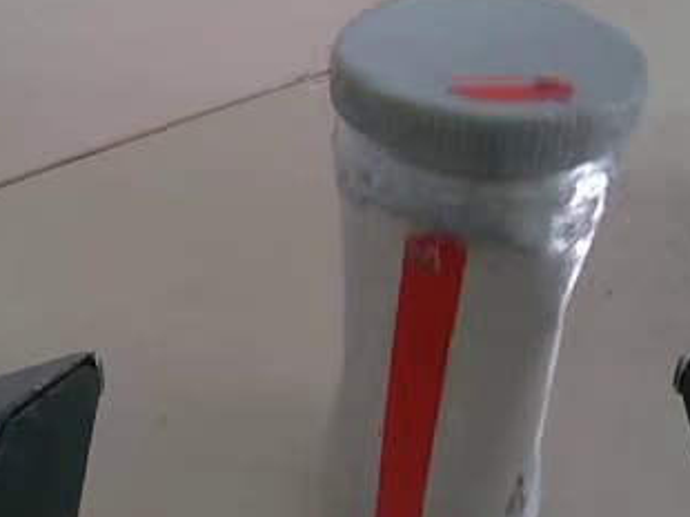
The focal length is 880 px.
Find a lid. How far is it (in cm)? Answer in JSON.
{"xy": [479, 83], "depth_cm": 12.9}
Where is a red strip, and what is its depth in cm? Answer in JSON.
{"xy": [435, 257], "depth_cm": 13.9}
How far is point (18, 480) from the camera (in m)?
0.076
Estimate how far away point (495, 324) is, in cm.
14.9
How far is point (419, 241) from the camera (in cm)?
13.7
